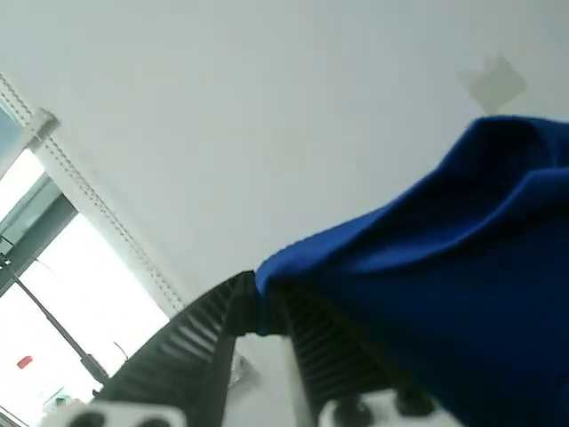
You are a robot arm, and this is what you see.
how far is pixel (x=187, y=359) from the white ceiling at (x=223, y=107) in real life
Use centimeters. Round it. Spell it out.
Fifty-five centimetres

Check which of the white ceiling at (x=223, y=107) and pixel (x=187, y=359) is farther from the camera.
The white ceiling at (x=223, y=107)

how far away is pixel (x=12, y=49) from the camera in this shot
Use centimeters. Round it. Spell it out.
Sixty-four centimetres

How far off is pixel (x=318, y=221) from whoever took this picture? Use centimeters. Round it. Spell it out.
Sixty centimetres

